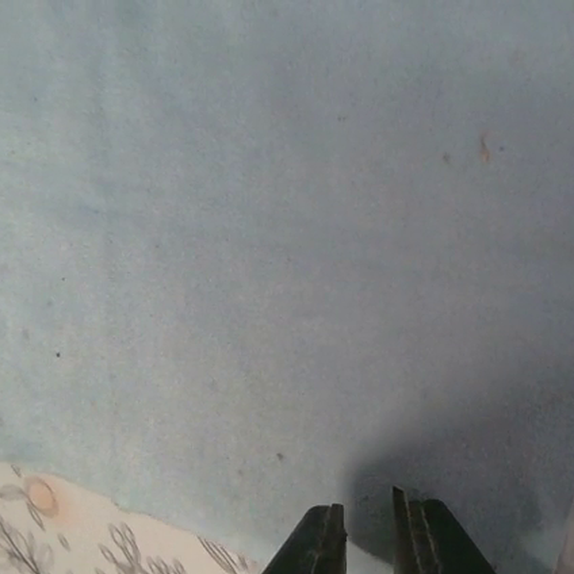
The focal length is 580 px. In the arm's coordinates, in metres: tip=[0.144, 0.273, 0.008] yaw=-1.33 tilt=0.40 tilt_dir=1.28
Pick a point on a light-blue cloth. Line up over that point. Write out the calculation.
Light-blue cloth: at (286, 213)
Spot straight below the gripper: (389, 526)
Offset right in the image: about -0.016 m
Offset up in the image: about 0.052 m
Image right, in the arm's axes = (cos(yaw), sin(yaw)) = (cos(-1.33), sin(-1.33)) = (0.238, -0.971)
Image up, in the arm's axes = (-sin(yaw), cos(yaw)) = (0.971, 0.238)
Move = offset right * image right + offset up * image up = -0.016 * (0.238, -0.971) + 0.052 * (0.971, 0.238) = (0.047, 0.028) m
Goal = tip + move = (0.144, 0.273) + (0.047, 0.028) = (0.191, 0.301) m
Length of the move = sqrt(0.047^2 + 0.028^2) = 0.055 m
Lined up to begin with (within 0.02 m)? 0.055 >= 0.02, so no
